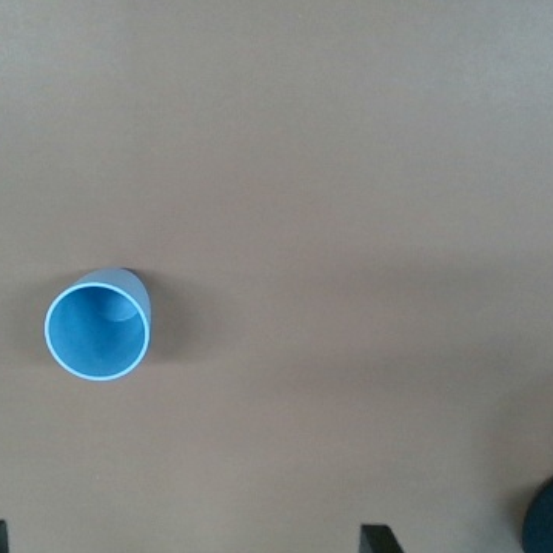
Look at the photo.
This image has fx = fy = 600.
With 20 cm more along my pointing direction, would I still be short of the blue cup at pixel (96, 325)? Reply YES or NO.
YES.

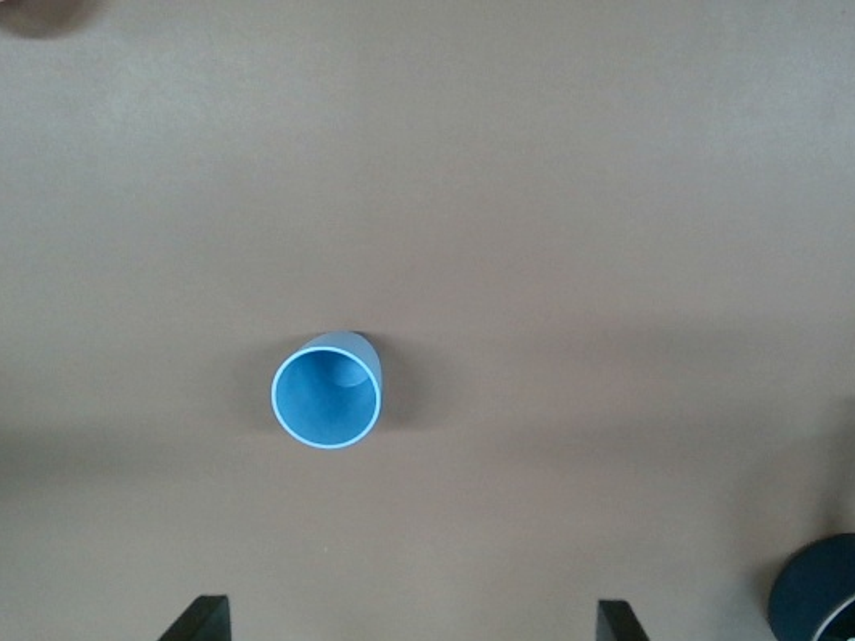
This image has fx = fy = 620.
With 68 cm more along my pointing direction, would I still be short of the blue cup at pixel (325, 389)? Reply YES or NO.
NO.

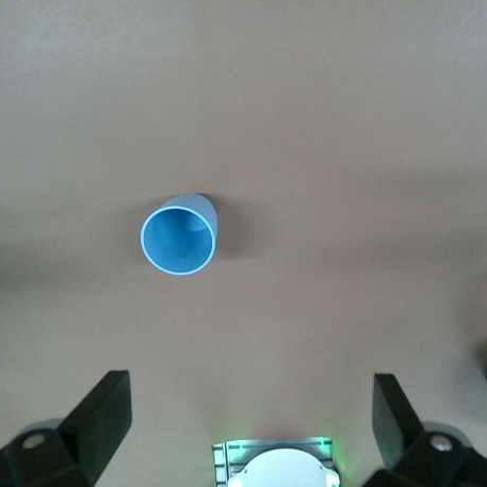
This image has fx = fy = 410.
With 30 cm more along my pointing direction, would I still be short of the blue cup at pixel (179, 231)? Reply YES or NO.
YES.

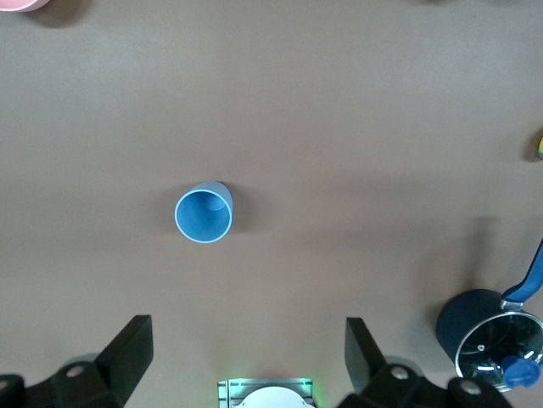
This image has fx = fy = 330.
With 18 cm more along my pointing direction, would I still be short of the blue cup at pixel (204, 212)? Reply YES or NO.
YES.

